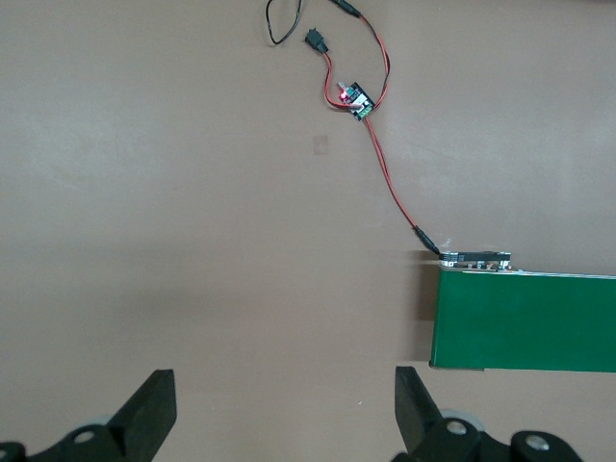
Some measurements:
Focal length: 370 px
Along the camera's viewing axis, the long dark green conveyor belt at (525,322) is 558 millimeters out.
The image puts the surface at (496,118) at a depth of 589 millimeters.
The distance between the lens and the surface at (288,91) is 573 millimeters.
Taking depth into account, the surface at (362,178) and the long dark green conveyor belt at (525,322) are 330 millimeters apart.
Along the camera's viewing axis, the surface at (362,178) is 593 millimeters out.
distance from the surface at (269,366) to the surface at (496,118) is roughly 545 millimeters
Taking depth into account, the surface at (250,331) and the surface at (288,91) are 388 millimeters apart.
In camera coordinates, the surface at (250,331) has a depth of 617 millimeters.
